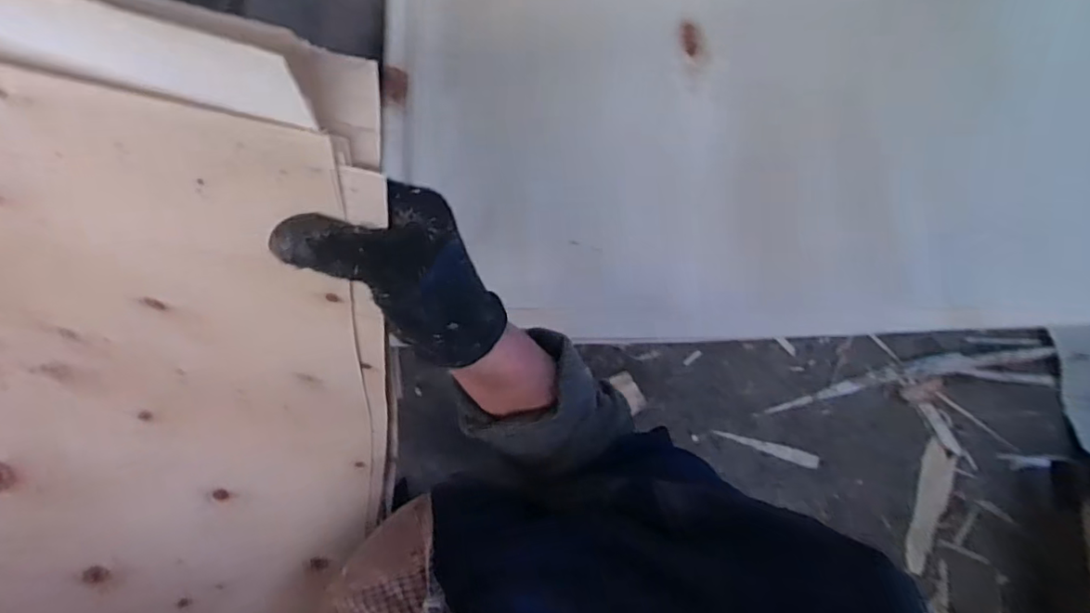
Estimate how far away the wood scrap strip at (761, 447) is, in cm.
135.9
